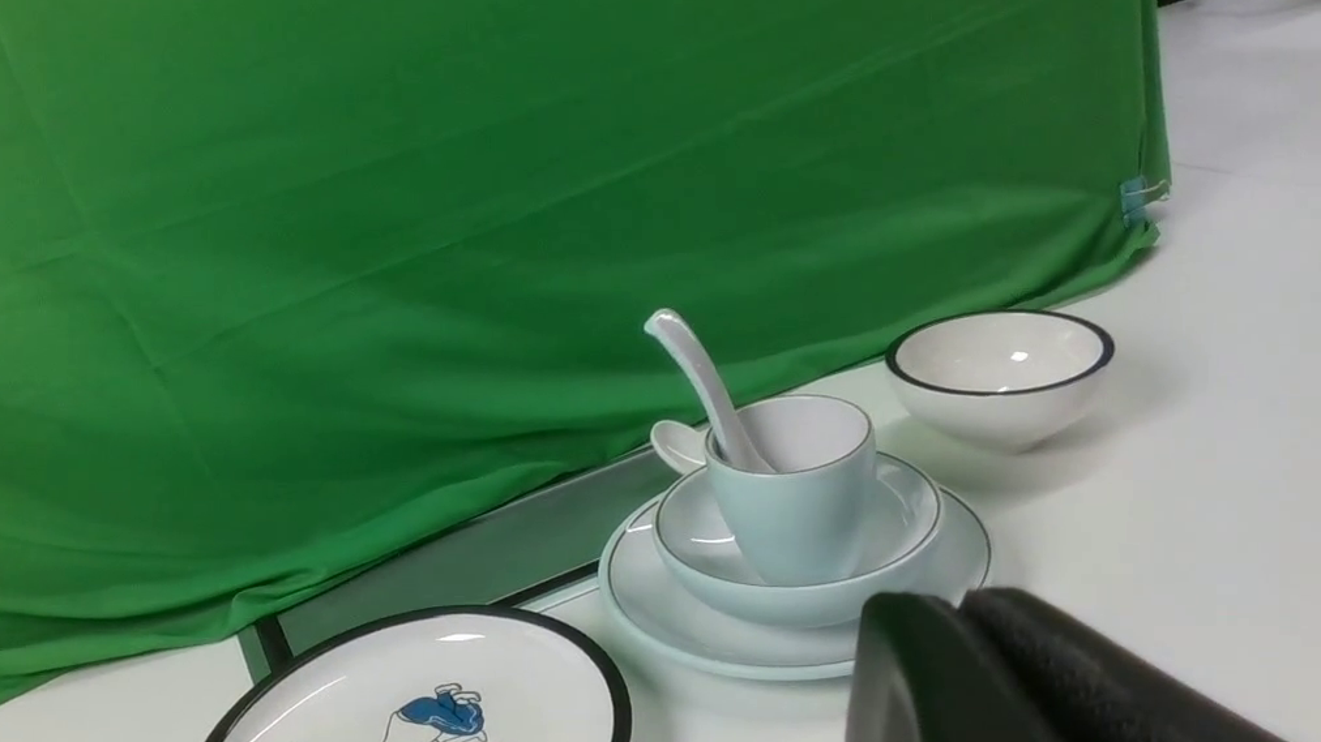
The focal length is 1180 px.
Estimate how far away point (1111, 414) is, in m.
0.656
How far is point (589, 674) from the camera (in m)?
0.510
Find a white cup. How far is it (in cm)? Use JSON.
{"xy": [795, 506], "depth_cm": 50.2}
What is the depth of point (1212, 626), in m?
0.486
